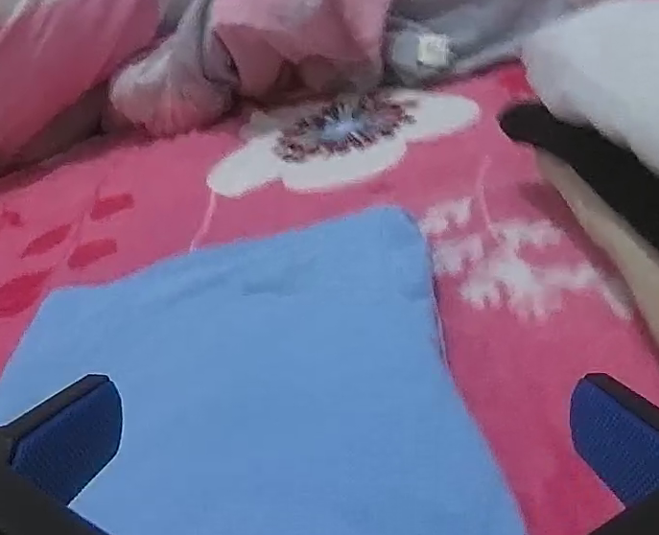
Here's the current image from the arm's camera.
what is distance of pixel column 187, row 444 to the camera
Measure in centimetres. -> approx. 27.2 centimetres
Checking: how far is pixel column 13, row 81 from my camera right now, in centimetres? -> approx. 72.2 centimetres
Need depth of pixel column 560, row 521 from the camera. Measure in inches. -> approx. 8.1 inches
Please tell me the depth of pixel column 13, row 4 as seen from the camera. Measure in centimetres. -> approx. 68.2 centimetres
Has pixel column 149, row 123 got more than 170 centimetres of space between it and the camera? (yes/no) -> no
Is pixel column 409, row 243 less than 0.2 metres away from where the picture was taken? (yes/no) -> no
